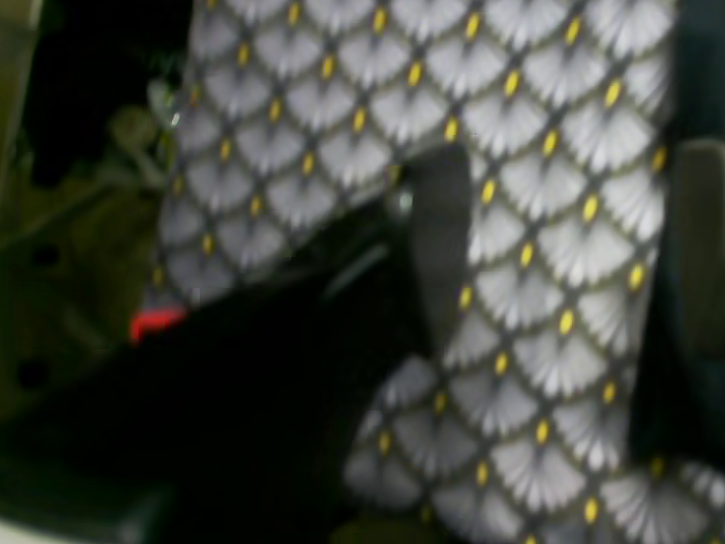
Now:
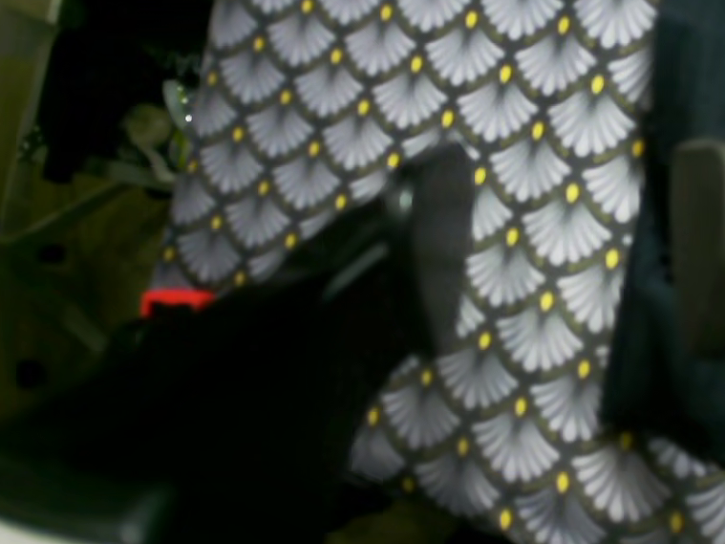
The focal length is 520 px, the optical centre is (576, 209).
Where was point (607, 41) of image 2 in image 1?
[619, 49]
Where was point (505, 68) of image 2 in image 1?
[511, 78]
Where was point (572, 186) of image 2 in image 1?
[590, 201]
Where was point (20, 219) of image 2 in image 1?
[12, 223]
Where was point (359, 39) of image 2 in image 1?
[352, 49]
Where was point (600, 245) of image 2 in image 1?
[622, 264]
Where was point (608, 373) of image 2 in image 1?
[635, 398]
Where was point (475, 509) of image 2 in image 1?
[497, 539]
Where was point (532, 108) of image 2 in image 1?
[542, 119]
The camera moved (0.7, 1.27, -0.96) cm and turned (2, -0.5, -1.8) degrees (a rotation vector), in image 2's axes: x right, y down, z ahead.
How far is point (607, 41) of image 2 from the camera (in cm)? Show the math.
Match in image 1: (619, 49)
Lens distortion: small
With the camera's turn undone = (619, 49) rotated by (-2, 0.5, 1.8) degrees = (628, 70)
Parallax in y = 70 − 41 = 29 px
Pixels from centre = 70 − 209 = -139 px
Depth = (focal length × move down − pixels from centre × move ahead) ÷ parallax = (520 × 1.27 − (-139) × (-0.96)) ÷ 29 = (660.4 − 133.44) ÷ 29 = 526.96 ÷ 29 = 18.2 cm
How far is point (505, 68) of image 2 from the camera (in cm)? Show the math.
Match in image 1: (511, 78)
Lens distortion: small
With the camera's turn undone = (511, 78) rotated by (-2, 0.5, 1.8) degrees = (520, 95)
Parallax in y = 95 − 68 = 27 px
Pixels from centre = 95 − 209 = -114 px
Depth = (focal length × move down − pixels from centre × move ahead) ÷ parallax = (520 × 1.27 − (-114) × (-0.96)) ÷ 27 = (660.4 − 109.44) ÷ 27 = 550.96 ÷ 27 = 20.4 cm
